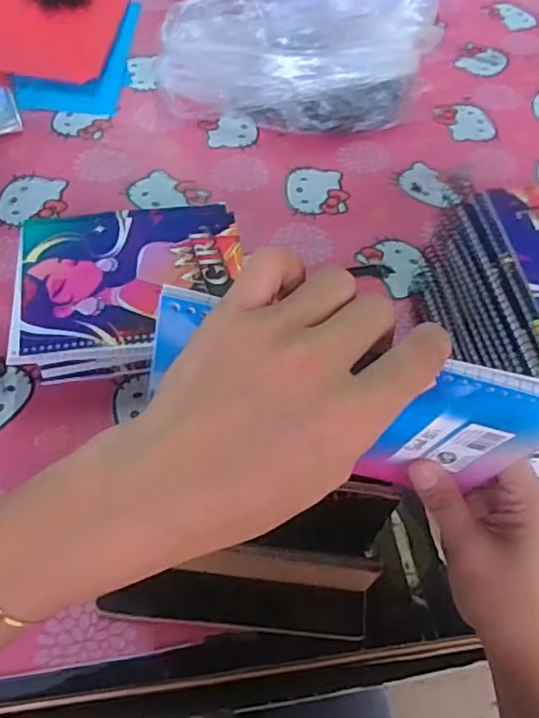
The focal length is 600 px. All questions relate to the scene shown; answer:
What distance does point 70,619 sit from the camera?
0.433 m

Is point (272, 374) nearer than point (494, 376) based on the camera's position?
Yes

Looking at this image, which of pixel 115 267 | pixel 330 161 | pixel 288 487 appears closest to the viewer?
pixel 288 487

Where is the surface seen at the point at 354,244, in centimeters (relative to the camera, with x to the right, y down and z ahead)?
(9.4, -12.6, 66.0)

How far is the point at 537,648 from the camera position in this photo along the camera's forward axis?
0.335 meters

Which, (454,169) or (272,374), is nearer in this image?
(272,374)

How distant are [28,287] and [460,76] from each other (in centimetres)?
68.8

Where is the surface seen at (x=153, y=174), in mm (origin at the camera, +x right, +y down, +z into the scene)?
(-136, -217, 706)

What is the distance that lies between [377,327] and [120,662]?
33.2cm

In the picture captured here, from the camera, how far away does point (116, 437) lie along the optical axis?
0.225 meters

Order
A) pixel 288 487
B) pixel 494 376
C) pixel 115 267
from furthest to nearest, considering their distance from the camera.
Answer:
pixel 115 267
pixel 494 376
pixel 288 487

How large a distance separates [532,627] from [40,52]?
0.866 metres

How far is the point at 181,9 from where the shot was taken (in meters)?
0.740

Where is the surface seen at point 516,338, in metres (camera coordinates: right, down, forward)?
(0.176, -0.014, 0.427)

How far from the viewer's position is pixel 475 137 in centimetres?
78.6

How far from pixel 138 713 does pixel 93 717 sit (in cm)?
3.2

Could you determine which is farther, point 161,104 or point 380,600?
point 161,104

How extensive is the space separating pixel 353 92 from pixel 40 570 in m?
0.679

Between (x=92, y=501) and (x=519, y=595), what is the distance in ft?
0.804

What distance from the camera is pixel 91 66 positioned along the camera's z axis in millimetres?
806

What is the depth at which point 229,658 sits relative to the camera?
17.14 inches

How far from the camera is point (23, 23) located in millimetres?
846

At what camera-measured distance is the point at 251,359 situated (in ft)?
0.706
